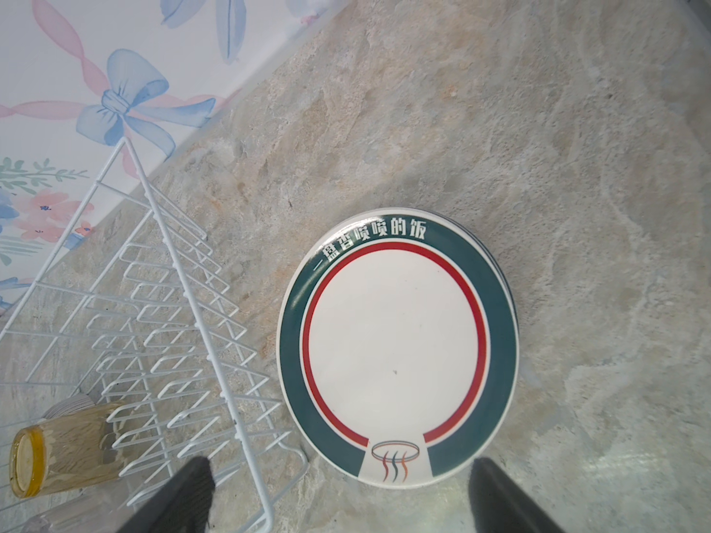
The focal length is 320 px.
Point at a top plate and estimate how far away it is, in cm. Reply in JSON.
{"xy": [399, 341], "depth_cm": 25.4}
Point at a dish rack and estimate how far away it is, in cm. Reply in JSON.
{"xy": [131, 337], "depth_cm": 45.4}
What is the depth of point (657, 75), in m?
0.21
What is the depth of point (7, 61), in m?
0.34
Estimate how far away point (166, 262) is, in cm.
43.6
